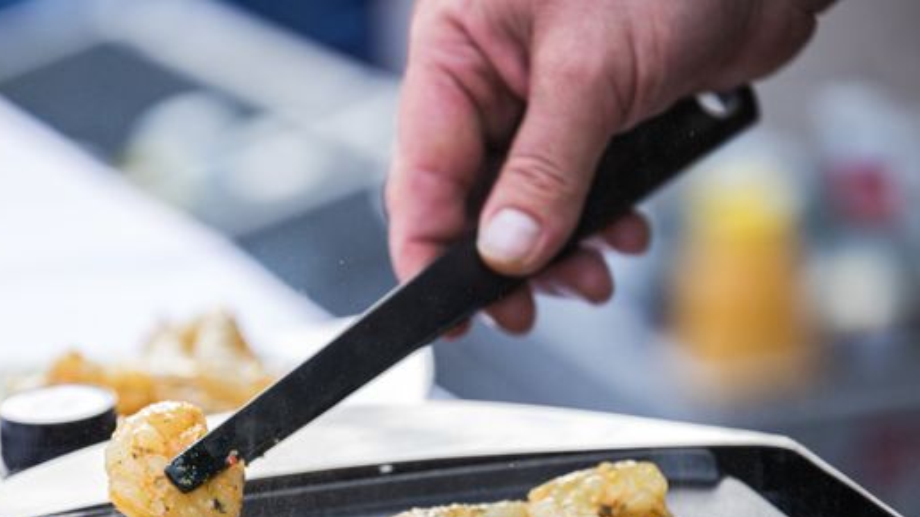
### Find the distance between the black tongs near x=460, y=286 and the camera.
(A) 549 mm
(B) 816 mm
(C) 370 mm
(B) 816 mm

